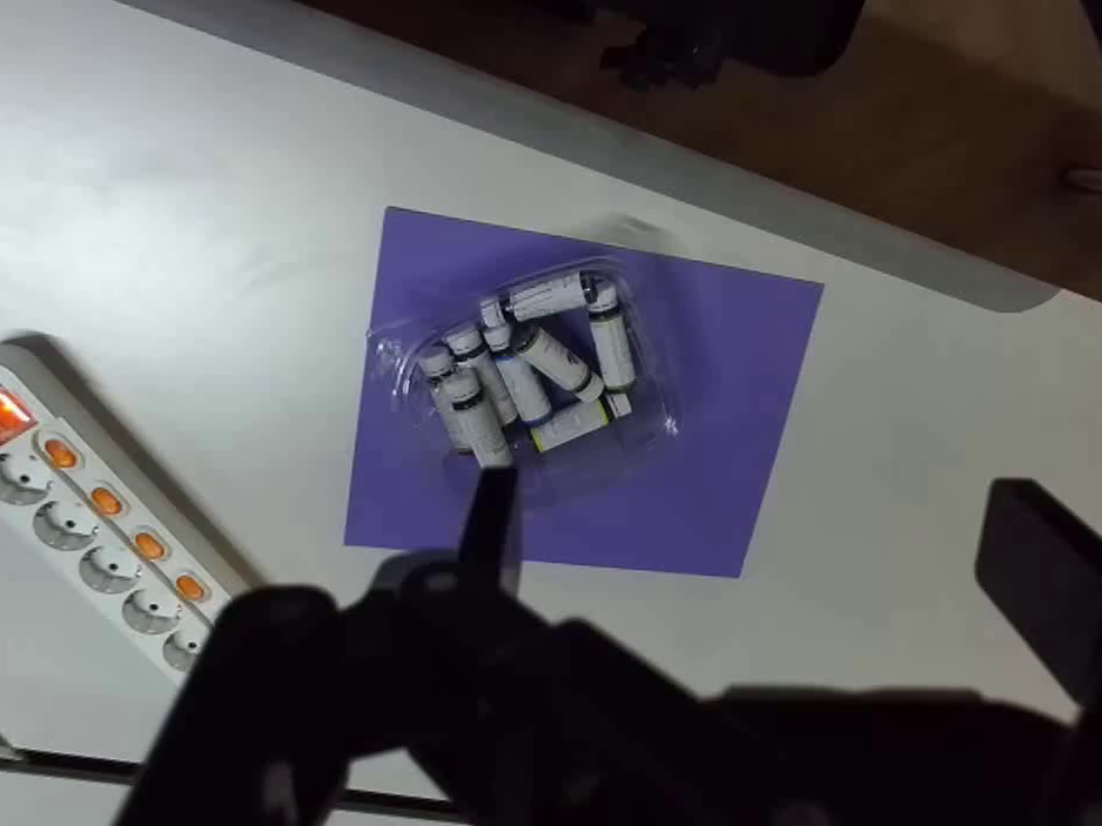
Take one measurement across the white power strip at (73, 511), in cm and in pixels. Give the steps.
Physical span ≈ 8.7 cm
Endpoints: (33, 552), (128, 457)
Span in the image = √((128 - 33)² + (552 - 457)²) = 134 px
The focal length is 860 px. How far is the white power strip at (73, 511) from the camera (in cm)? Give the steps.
Distance = focal length × physical span / span in the image = 860 × 8.7 / 134 = 55.8 cm
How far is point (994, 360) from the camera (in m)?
0.703
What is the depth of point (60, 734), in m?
0.677
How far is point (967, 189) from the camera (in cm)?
156.4
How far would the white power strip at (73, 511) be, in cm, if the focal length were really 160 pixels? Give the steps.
Distance = focal length × physical span / span in the image = 160 × 8.7 / 134 = 10.4 cm
